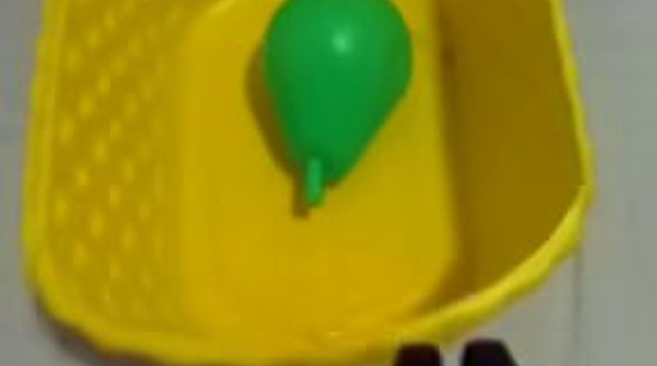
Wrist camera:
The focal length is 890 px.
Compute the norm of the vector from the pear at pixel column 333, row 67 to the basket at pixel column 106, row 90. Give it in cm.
Straight line: 9.6 cm.
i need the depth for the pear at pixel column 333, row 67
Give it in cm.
Close to 35.8 cm.
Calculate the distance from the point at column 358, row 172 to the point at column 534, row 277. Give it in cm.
Somewhere around 15.3 cm.
